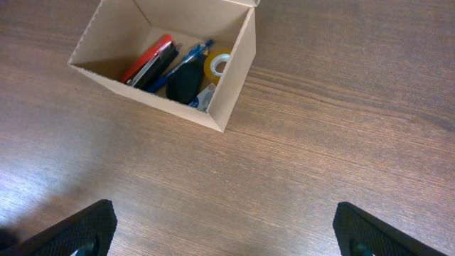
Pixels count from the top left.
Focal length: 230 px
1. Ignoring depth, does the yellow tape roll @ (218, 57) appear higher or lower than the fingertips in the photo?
The yellow tape roll @ (218, 57) is higher in the photo.
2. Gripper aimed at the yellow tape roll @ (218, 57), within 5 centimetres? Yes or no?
Yes.
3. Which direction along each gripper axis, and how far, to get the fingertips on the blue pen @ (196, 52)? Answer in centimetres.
The fingertips will meet the blue pen @ (196, 52) after a gripper-frame move of 4.7 centimetres left, 2.9 centimetres up and 29.9 centimetres forward.
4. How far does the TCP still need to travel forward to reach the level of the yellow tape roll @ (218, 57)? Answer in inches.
The along-axis distance from the fingertips to the yellow tape roll @ (218, 57) works out to 11.0 inches.
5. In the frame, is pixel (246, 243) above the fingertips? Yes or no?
No.
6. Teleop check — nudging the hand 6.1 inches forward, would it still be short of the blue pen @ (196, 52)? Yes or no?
Yes.
